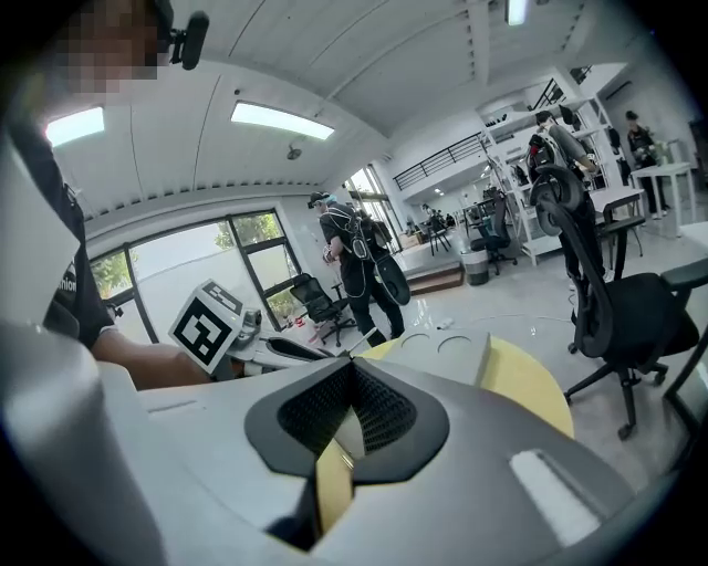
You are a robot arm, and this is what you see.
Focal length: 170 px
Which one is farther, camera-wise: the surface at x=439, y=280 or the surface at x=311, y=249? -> Comparing how far the surface at x=439, y=280 and the surface at x=311, y=249 are from the camera, the farther is the surface at x=311, y=249.
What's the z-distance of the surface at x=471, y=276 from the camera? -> The z-distance from the camera to the surface at x=471, y=276 is 2.00 m.
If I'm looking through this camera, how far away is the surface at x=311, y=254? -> The surface at x=311, y=254 has a depth from the camera of 3.19 m.
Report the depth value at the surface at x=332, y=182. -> The distance from the camera to the surface at x=332, y=182 is 3.49 m.
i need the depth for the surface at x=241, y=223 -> The depth of the surface at x=241, y=223 is 2.56 m.
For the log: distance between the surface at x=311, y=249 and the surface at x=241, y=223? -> distance from the surface at x=311, y=249 to the surface at x=241, y=223 is roughly 1.37 m
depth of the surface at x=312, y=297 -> Looking through the camera, the surface at x=312, y=297 is about 2.62 m away.
